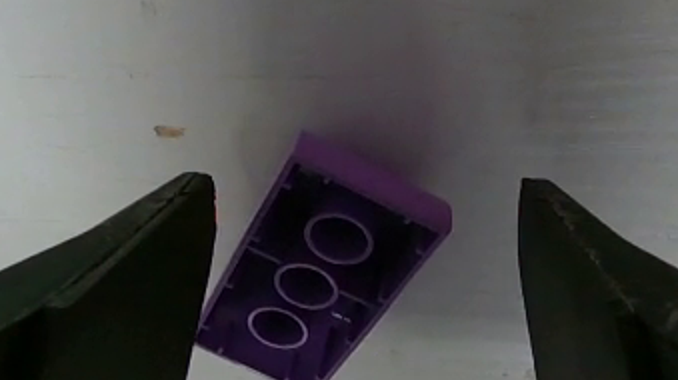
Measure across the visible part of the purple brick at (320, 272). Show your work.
Physical span ≈ 3.1 cm
Edges: (246, 232), (385, 307)
Span in the image = √((385 − 246)² + (307 − 232)²) = 158 px
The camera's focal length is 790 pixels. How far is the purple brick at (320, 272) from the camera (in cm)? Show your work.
Distance = focal length × physical span / span in the image = 790 × 3.1 / 158 = 15.5 cm
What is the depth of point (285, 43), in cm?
15.2
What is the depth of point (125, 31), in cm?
15.7
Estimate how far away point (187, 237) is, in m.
0.13
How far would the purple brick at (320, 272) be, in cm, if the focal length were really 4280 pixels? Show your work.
Distance = focal length × physical span / span in the image = 4280 × 3.1 / 158 = 84.0 cm
